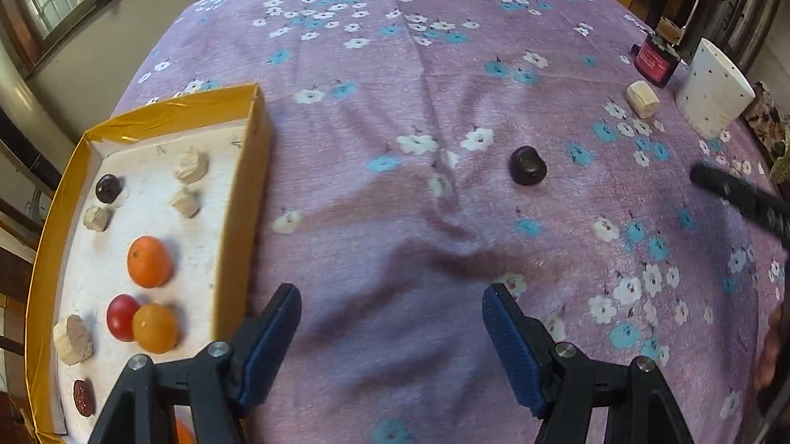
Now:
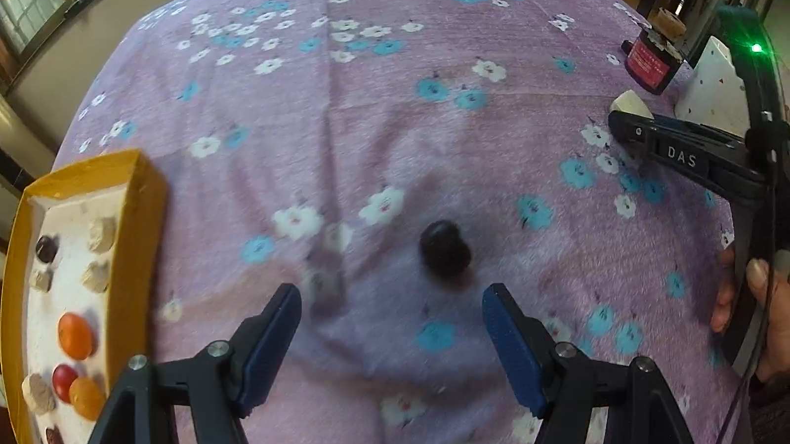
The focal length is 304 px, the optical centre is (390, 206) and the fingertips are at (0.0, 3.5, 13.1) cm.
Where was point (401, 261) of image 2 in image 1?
[495, 177]
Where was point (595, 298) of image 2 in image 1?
[629, 215]
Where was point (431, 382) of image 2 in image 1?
[533, 257]
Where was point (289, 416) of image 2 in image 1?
[413, 303]
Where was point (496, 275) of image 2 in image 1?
[561, 190]
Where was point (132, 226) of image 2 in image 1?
[252, 146]
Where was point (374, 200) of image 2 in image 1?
[470, 136]
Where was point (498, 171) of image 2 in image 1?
[552, 125]
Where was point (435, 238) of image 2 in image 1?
[523, 156]
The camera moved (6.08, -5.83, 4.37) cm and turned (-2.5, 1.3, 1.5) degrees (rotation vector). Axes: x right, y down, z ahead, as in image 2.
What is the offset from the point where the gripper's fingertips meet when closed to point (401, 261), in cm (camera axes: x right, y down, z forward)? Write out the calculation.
Same point in image 1: (495, 177)
Lens distortion: small
Without the rotation = (495, 177) rotated by (2.5, -1.3, -1.5) degrees = (487, 161)
Shift in y = 161 - 261 = -100 px
Pixels from centre = 161 - 206 = -45 px
Depth = (focal length · move down - pixels from centre · move ahead) / shift = (304 · (-5.83) - (-45) · 4.37) / (-100) = (-1772.32 - (-196.65)) / (-100) = -1575.67 / (-100) = 15.8 cm
Right of the camera = (x - centre x) · depth / focal length = (401 - 390) · 15.8 / 304 = 0.6 cm
Down from the camera = (y - centre y) · depth / focal length = (261 - 206) · 15.8 / 304 = 2.9 cm
Offset = (right, down, depth) - fingertips = (0.6, 2.9, 15.8) - (0.0, 3.5, 13.1) = (0.6, -0.6, 2.7) cm
Would the fingertips close on that exact spot? no
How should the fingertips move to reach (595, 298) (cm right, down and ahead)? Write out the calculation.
Same point in image 1: (629, 215)
Lens distortion: too large to triangulate
Estimated depth ≈ 13.8 cm
Right of the camera ≈ 11.6 cm
Down from the camera ≈ 5.2 cm
Offset = (right, down, depth) - fingertips = (11.6, 5.2, 13.8) - (0.0, 3.5, 13.1) = (11.6, 1.7, 0.7) cm
Would the fingertips close on that exact spot? no
